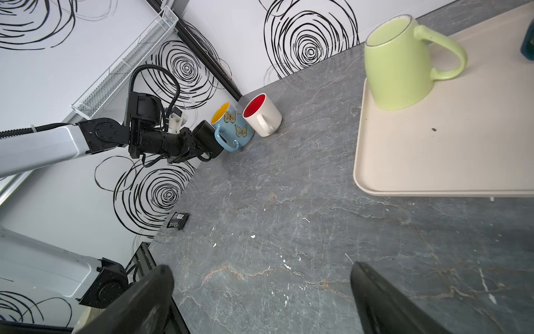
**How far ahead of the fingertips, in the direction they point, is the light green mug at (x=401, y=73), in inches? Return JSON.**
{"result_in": 9.2}

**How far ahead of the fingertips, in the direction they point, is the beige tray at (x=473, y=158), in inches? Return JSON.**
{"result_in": 5.2}

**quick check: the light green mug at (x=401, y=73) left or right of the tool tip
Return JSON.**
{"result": "right"}

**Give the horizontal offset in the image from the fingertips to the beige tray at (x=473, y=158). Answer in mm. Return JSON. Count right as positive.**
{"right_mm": 238}

